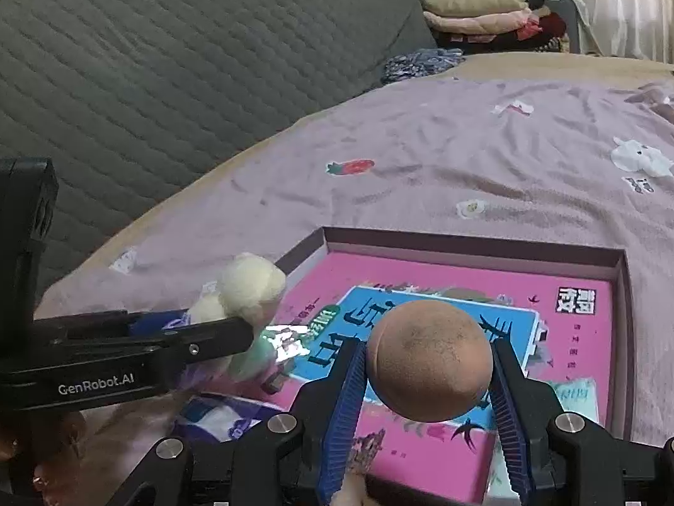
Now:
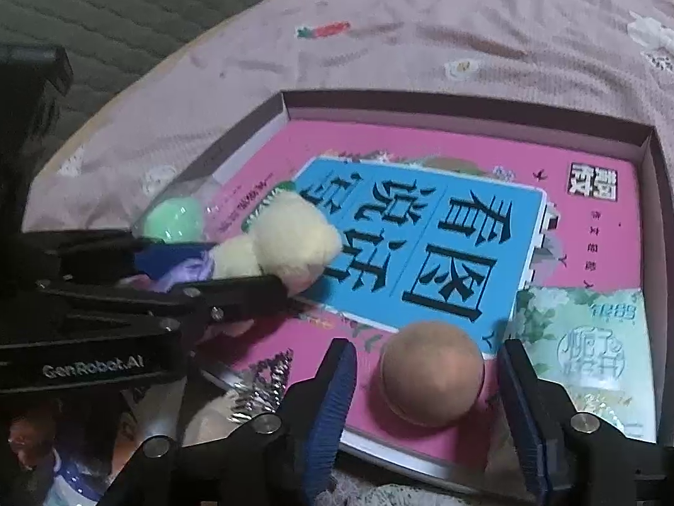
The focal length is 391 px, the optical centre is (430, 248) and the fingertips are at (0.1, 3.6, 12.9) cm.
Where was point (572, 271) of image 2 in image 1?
[557, 370]
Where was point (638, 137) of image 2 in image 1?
[612, 260]
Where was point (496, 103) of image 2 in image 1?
[499, 242]
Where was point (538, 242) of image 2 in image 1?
[531, 350]
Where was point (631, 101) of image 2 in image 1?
[610, 227]
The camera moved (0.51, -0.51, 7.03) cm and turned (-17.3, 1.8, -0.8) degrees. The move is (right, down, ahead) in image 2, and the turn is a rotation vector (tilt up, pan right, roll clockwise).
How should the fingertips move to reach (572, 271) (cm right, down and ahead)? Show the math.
Same point in image 1: (557, 370)
Lens distortion: too large to triangulate
Depth by eye ≈ 18.4 cm
Right of the camera ≈ 7.0 cm
Down from the camera ≈ 1.1 cm
Offset = (right, down, depth) − fingertips = (7.0, 1.1, 18.4) − (0.1, 3.6, 12.9) = (6.9, -2.5, 5.5) cm
If I closed now, would that point be between the fingertips? no
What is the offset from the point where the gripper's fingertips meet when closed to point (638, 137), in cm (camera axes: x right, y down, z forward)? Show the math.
Same point in image 1: (612, 260)
Lens distortion: too large to triangulate
Depth by eye ≈ 22.5 cm
Right of the camera ≈ 13.8 cm
Down from the camera ≈ -7.3 cm
Offset = (right, down, depth) − fingertips = (13.8, -7.3, 22.5) − (0.1, 3.6, 12.9) = (13.7, -10.9, 9.6) cm
If I closed now, would that point be between the fingertips? no
